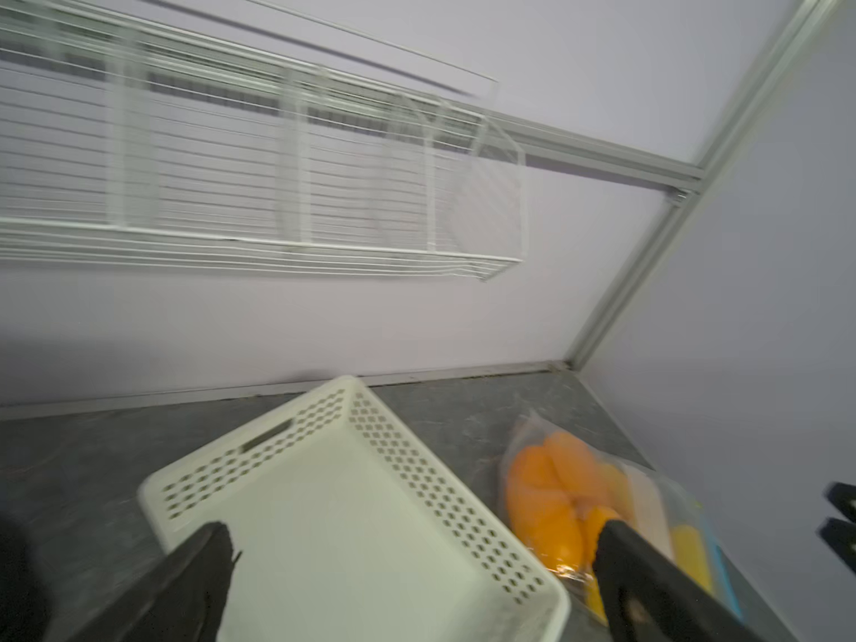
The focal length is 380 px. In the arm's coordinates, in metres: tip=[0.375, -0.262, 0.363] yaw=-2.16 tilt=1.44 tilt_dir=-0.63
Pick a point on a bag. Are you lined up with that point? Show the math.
Bag: pixel (548, 493)
Where the gripper would land, going straight down: below the picture
Offset right in the picture ~ 0.260 m
Offset up in the picture ~ 0.228 m
Picture right, in the arm's axes = (cos(yaw), sin(yaw)) = (cos(-2.16), sin(-2.16)) = (-0.556, -0.831)
Picture up, in the arm's axes = (-sin(yaw), cos(yaw)) = (0.831, -0.556)
Move = offset right * picture right + offset up * picture up = 0.260 * (-0.556, -0.831) + 0.228 * (0.831, -0.556) = (0.045, -0.343) m
Target = tip + move = (0.375, -0.262) + (0.045, -0.343) = (0.420, -0.605) m
Length of the move = sqrt(0.045**2 + (-0.343)**2) = 0.346 m
Lined up (within 0.02 m)? 0.346 >= 0.02, so no
